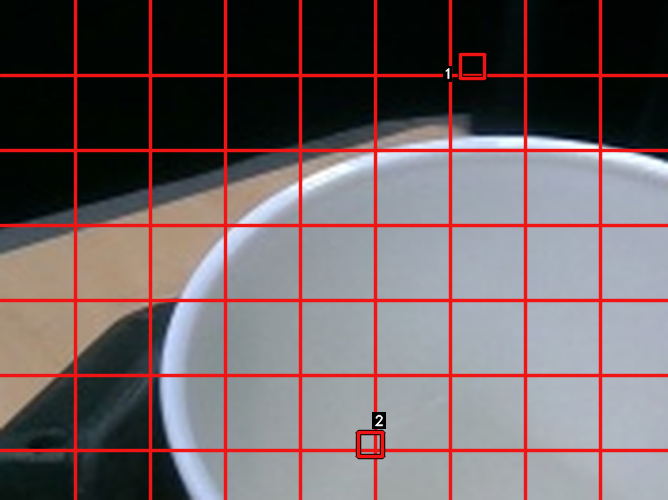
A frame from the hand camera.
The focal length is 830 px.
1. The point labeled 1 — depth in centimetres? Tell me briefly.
Somewhere near 151.3 centimeters.
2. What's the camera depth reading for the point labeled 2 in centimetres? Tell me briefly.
Roughly 11.5 centimeters.
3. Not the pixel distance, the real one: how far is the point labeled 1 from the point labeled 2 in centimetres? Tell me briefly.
It's about 146.5 centimeters.
